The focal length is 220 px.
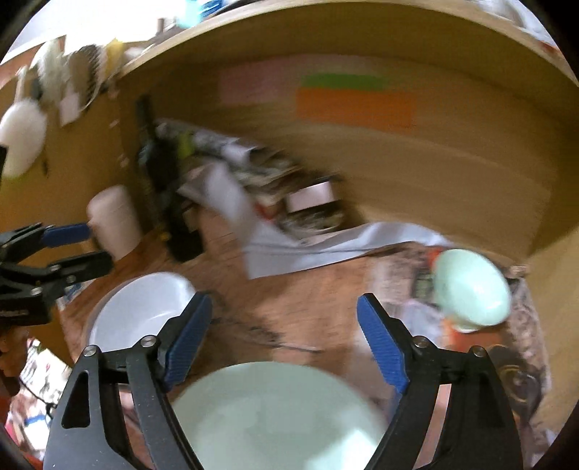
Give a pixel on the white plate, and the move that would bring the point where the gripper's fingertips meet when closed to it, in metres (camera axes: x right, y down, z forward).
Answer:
[141, 307], offset (-0.182, 0.051, 0.106)

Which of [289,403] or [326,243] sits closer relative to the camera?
[289,403]

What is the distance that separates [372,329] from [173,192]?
0.325 metres

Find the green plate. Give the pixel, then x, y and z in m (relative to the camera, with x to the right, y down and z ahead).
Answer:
(278, 415), at (-0.004, 0.161, 0.157)

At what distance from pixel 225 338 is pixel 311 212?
0.791 ft

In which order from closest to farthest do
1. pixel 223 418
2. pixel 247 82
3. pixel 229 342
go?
1. pixel 223 418
2. pixel 229 342
3. pixel 247 82

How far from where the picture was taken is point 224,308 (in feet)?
0.920

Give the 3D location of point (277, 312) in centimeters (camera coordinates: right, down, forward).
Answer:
(-0.7, 9.3, 27.5)

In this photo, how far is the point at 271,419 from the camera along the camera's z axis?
0.511ft

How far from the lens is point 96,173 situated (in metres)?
0.288

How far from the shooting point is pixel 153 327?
237 mm

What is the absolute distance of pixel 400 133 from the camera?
0.962ft

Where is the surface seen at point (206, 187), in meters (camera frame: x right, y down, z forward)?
(-0.125, -0.086, 0.347)

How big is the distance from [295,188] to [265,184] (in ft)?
0.179

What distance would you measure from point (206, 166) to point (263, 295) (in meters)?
0.218

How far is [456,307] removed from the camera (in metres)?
0.248

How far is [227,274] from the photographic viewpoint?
33.1cm

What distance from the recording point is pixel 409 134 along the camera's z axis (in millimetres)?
287

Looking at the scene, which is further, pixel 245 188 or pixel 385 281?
pixel 245 188
